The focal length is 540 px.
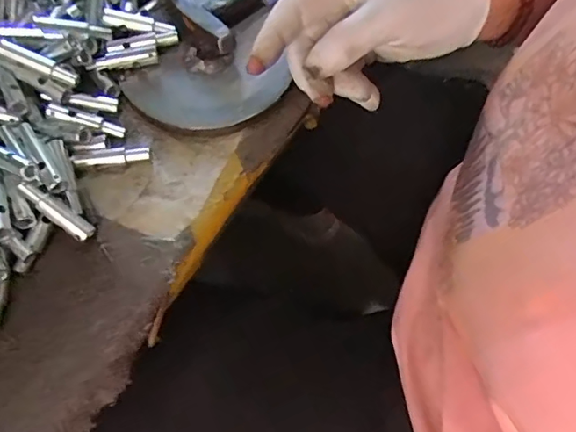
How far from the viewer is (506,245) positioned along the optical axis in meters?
0.25

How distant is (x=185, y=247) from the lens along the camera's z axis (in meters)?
0.32

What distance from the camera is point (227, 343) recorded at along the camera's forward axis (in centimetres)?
42.9

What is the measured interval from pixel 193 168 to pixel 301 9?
123 mm

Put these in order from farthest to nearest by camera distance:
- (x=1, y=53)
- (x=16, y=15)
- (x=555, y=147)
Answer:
1. (x=16, y=15)
2. (x=1, y=53)
3. (x=555, y=147)

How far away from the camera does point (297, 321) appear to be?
0.45 metres

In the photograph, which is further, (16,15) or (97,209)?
(16,15)

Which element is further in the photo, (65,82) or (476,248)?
(65,82)

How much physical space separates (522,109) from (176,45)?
0.24m

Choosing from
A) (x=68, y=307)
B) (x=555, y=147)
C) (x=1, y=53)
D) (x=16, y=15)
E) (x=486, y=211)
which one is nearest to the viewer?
(x=555, y=147)

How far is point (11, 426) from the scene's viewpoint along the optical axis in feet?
0.91

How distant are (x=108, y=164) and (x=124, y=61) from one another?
0.267ft

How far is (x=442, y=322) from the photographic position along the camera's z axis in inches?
14.34

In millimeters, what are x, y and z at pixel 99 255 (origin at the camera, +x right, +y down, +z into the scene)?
(-113, 24, 322)

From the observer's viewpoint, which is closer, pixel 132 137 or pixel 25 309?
pixel 25 309

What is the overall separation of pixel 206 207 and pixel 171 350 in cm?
14.0

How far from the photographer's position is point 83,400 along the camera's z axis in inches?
11.54

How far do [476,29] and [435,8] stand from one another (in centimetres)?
4.0

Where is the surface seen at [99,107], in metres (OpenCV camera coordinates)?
(-0.128, -0.074, 0.366)

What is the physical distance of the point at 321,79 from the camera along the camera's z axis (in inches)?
13.64

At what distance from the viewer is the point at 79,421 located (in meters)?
0.29

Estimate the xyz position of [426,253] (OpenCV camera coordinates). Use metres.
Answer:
(0.101, 0.027, 0.392)

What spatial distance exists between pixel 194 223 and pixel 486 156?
17.7 cm
